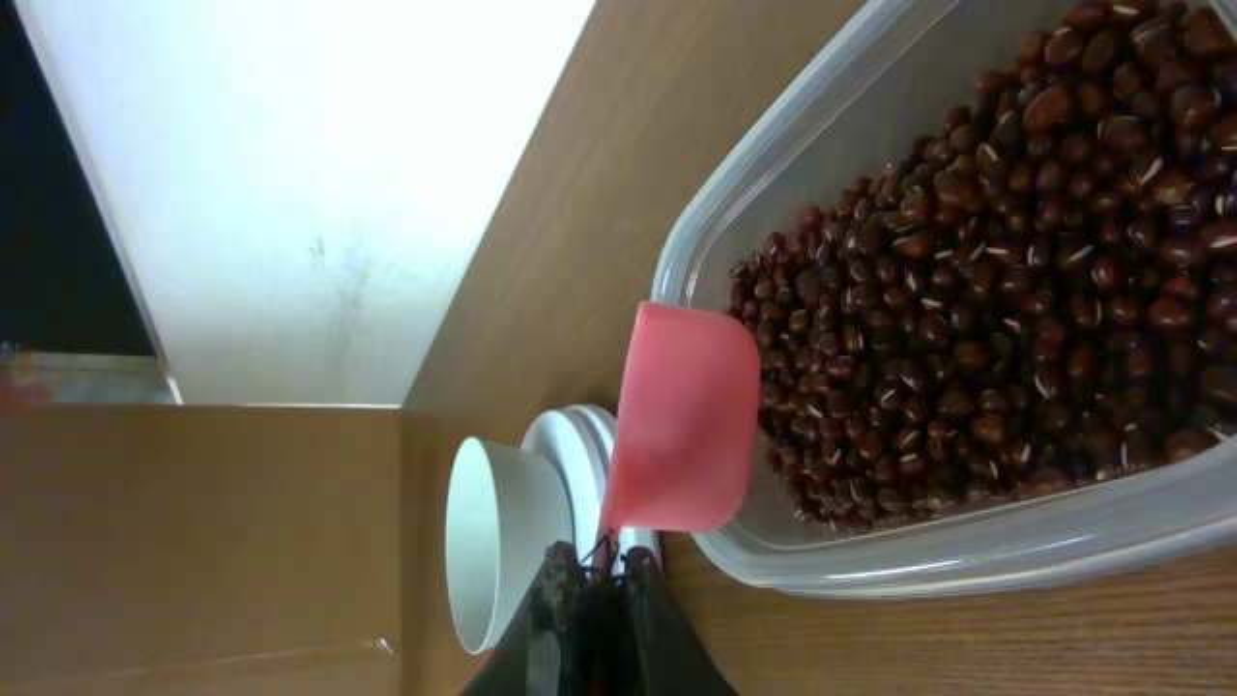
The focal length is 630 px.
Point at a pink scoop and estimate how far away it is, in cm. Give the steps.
Location: (685, 437)
Edge pixels: (670, 531), (705, 311)
Size in pixels = sqrt((705 - 670)^2 + (531 - 311)^2) = 223 px
Physical size: about 4.1 cm
Depth = focal length * physical size / size in pixels = 630 * 4.1 / 223 = 11.6 cm
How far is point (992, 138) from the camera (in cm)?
13.9
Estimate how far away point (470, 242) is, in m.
0.741
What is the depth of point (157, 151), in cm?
55.9
